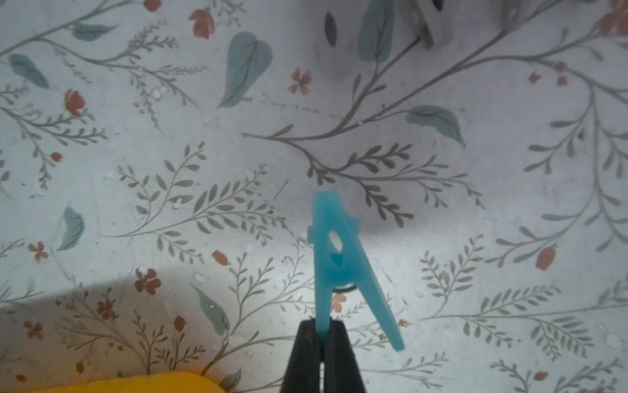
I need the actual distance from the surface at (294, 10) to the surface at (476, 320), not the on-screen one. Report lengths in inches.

6.3 in

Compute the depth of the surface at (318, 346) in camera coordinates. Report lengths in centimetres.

8.2 cm

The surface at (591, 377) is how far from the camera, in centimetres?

12.8 cm

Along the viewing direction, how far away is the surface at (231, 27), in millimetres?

114 mm

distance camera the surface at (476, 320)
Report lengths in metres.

0.129 m

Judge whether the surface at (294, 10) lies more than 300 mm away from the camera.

no

